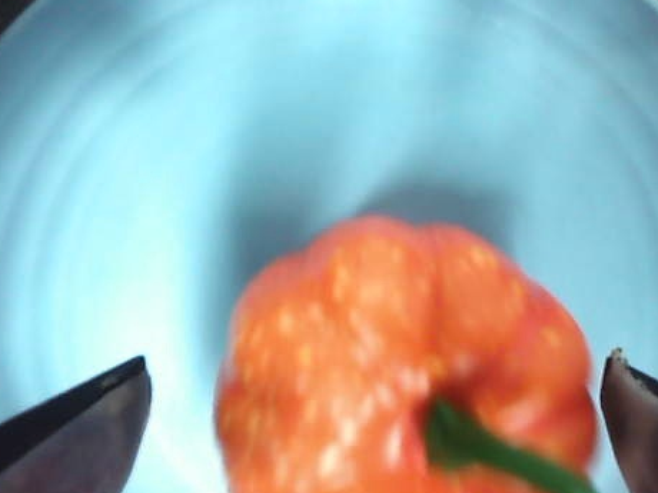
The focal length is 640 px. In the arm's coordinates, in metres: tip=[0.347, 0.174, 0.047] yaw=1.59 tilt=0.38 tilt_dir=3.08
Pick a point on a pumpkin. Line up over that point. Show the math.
Pumpkin: at (402, 395)
Going straight down, the gripper lands at: (378, 374)
Offset right in the picture: about 0.004 m
Offset up in the picture: about 0.000 m
Picture right, in the arm's axes = (cos(yaw), sin(yaw)) = (cos(1.59), sin(1.59)) = (-0.019, 1.000)
Picture up, in the arm's axes = (-sin(yaw), cos(yaw)) = (-1.000, -0.019)
Move = offset right * picture right + offset up * picture up = 0.004 * (-0.019, 1.000) + 0.000 * (-1.000, -0.019) = (0.000, 0.004) m
Target = tip + move = (0.347, 0.174) + (0.000, 0.004) = (0.347, 0.178) m
Distance to move = sqrt(0.000^2 + 0.004^2) = 0.004 m
Lined up already (within 0.02 m)? 0.004 < 0.02, so yes
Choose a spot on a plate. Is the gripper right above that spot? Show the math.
Plate: at (338, 80)
Going straight down, the gripper lands at: (378, 374)
Offset right in the picture: about -0.010 m
Offset up in the picture: about 0.069 m
Picture right, in the arm's axes = (cos(yaw), sin(yaw)) = (cos(1.59), sin(1.59)) = (-0.019, 1.000)
Picture up, in the arm's axes = (-sin(yaw), cos(yaw)) = (-1.000, -0.019)
Move = offset right * picture right + offset up * picture up = -0.010 * (-0.019, 1.000) + 0.069 * (-1.000, -0.019) = (-0.069, -0.011) m
Target = tip + move = (0.347, 0.174) + (-0.069, -0.011) = (0.278, 0.163) m
Distance to move = sqrt((-0.069)^2 + (-0.011)^2) = 0.070 m
Lined up (within 0.02 m)? 0.070 >= 0.02, so no
